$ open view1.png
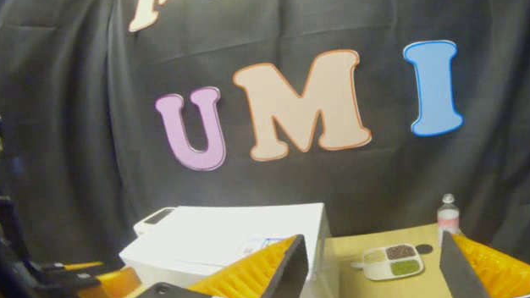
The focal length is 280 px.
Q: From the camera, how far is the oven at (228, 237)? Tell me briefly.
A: Looks like 55.7 centimeters.
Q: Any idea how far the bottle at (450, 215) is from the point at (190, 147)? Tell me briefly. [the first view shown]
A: Close to 85.2 centimeters.
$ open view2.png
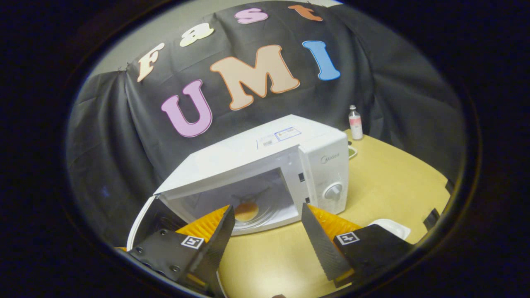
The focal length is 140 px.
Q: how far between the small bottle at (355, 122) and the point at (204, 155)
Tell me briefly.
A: roughly 65.4 centimeters
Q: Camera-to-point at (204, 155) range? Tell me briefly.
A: About 36.8 centimeters from the camera.
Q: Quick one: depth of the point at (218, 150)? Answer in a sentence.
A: I'd estimate 35.9 centimeters.
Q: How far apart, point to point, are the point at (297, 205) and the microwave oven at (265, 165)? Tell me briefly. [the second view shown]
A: Just about 14.9 centimeters.
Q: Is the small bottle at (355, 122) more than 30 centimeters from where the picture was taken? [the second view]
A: Yep
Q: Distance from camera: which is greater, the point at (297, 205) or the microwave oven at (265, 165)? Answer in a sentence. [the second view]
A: The point at (297, 205) is the farther one.
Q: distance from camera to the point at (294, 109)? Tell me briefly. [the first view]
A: Close to 77.3 centimeters.
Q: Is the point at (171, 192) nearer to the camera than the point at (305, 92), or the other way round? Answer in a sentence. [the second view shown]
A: The point at (171, 192) is closest.
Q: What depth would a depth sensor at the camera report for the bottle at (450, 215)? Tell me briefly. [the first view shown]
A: 56.5 centimeters from the camera.
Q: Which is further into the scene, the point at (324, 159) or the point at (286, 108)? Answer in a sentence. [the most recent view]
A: The more distant is the point at (286, 108).
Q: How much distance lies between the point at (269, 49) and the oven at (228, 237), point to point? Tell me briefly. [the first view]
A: Somewhere around 58.0 centimeters.
